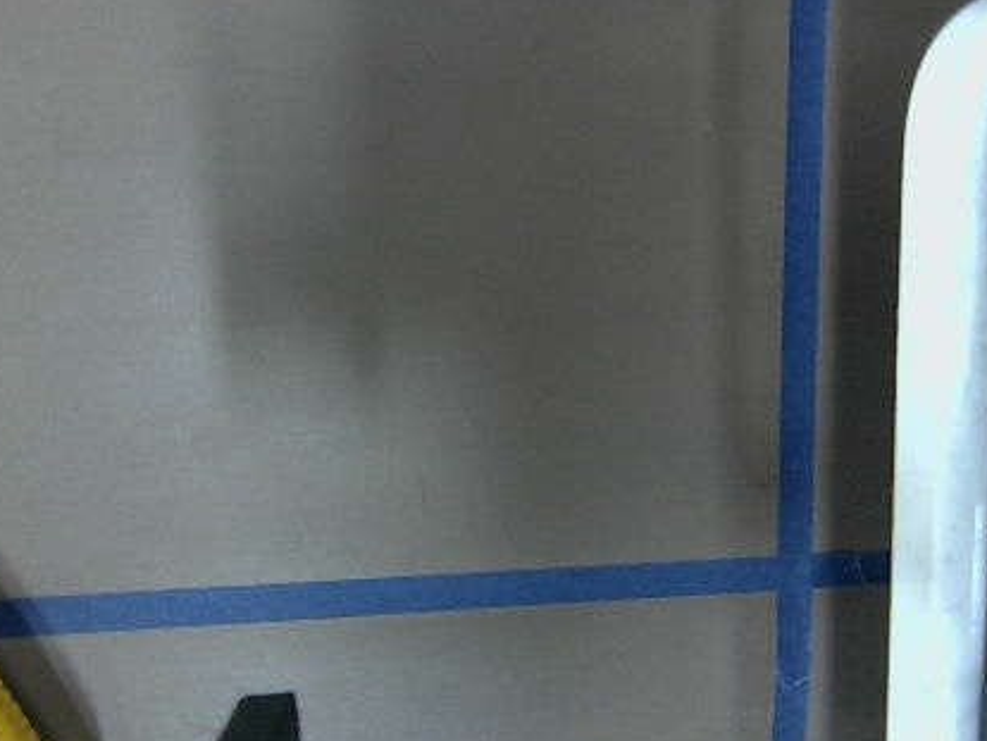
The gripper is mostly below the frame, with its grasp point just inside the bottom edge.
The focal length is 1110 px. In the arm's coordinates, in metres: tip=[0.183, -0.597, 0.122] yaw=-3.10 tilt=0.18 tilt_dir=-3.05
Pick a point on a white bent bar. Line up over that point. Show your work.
White bent bar: at (954, 456)
Where the gripper would land: (506, 491)
Gap right in the image ≈ 0.036 m
Gap up in the image ≈ 0.042 m
Image right, in the arm's axes = (cos(yaw), sin(yaw)) = (cos(-3.10), sin(-3.10)) = (-0.999, -0.042)
Image up, in the arm's axes = (-sin(yaw), cos(yaw)) = (0.042, -0.999)
Move = gap right × image right + gap up × image up = 0.036 × (-0.999, -0.042) + 0.042 × (0.042, -0.999) = (-0.034, -0.043) m
Target = tip + move = (0.183, -0.597) + (-0.034, -0.043) = (0.149, -0.640) m
Length of the move = √((-0.034)² + (-0.043)²) = 0.055 m
Lined up to begin with (within 0.02 m)? 0.055 ≥ 0.02, so no
